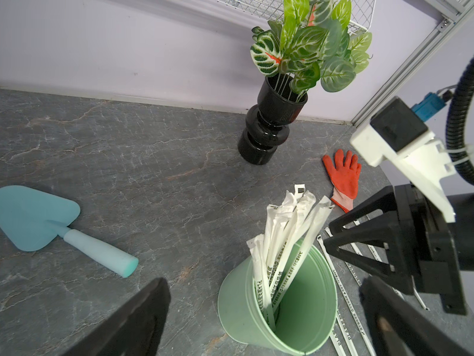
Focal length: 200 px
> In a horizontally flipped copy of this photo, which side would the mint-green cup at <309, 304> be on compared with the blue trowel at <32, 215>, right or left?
left
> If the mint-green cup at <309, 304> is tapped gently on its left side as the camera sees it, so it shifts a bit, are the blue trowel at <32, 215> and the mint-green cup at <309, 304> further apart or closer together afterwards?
further apart
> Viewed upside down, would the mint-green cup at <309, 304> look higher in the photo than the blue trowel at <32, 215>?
yes
